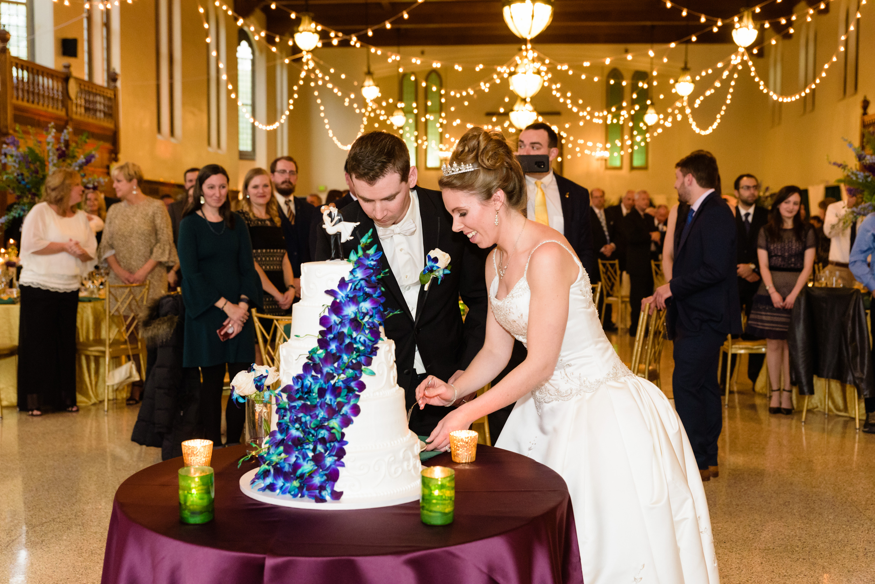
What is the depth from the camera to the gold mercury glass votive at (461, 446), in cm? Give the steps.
Opposite edges: (463, 429), (463, 462)
Physical size across the line of sight ≈ 8.0 cm
Size in pixels = 462 − 429 = 33 px
Focal length ≈ 790 px
Distance from the camera = focal length × physical size ÷ size in pixels = 790 × 8.0 ÷ 33 = 191.5 cm
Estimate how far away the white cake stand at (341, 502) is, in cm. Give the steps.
Opposite edges: (239, 486), (419, 497)
Physical size across the line of sight ≈ 36.5 cm
Size in pixels = √((419 − 239)² + (497 − 486)²) = 180 px
Distance from the camera = focal length × physical size ÷ size in pixels = 790 × 36.5 ÷ 180 = 160.2 cm
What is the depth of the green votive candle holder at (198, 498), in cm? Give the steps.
Opposite edges: (196, 466), (196, 523)
Physical size across the line of sight ≈ 10.9 cm
Size in pixels = 523 − 466 = 57 px
Distance from the camera = focal length × physical size ÷ size in pixels = 790 × 10.9 ÷ 57 = 151.1 cm
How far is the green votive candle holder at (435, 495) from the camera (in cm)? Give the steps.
Opposite edges: (438, 466), (437, 525)
Physical size across the line of sight ≈ 11.1 cm
Size in pixels = √((438 − 437)² + (525 − 466)²) = 59 px
Distance from the camera = focal length × physical size ÷ size in pixels = 790 × 11.1 ÷ 59 = 148.6 cm
